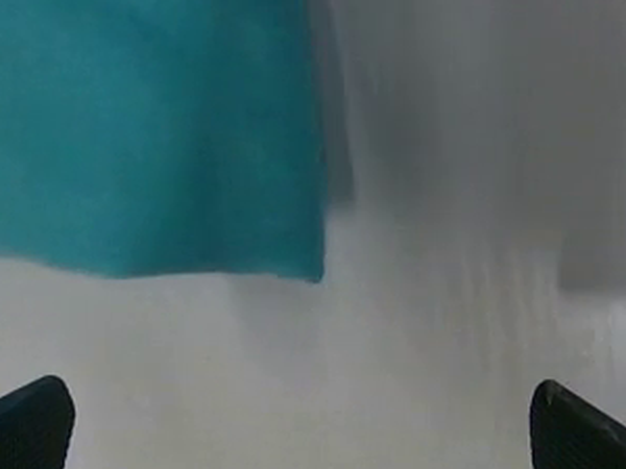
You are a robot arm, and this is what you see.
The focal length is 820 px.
Along the viewing direction, how far away is pixel (224,272)?
A) 557 mm B) 325 mm C) 111 mm D) 190 mm
Answer:
D)
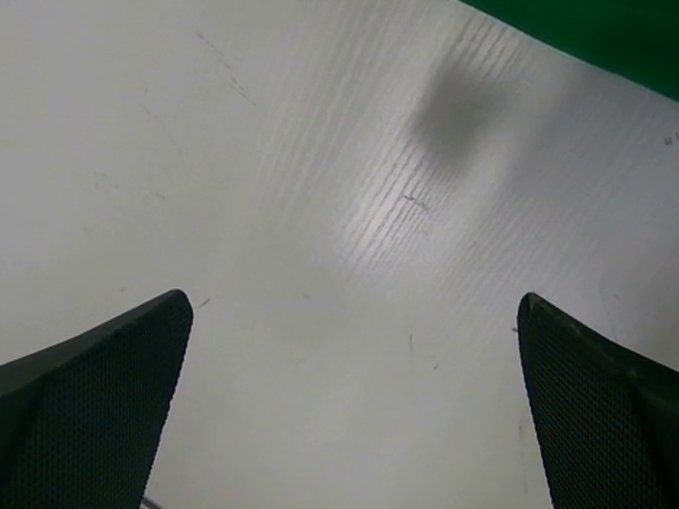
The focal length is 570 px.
Along the viewing direction, how far away is pixel (489,308)?
A) 74 mm B) 287 mm C) 145 mm D) 568 mm
Answer:
B)
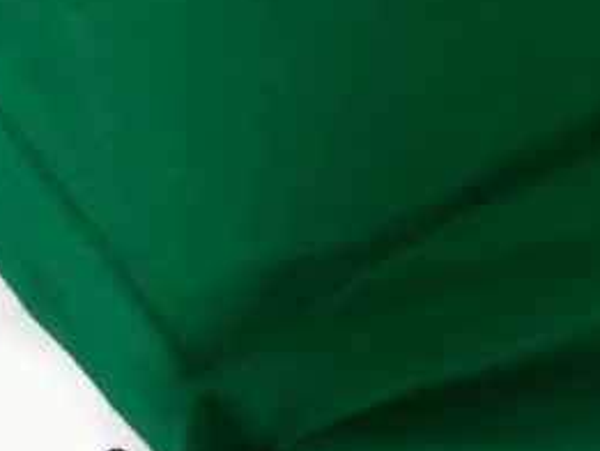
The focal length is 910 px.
Along the viewing direction, how far away is pixel (458,185)?
A) 114 mm B) 56 mm
Answer:
A)
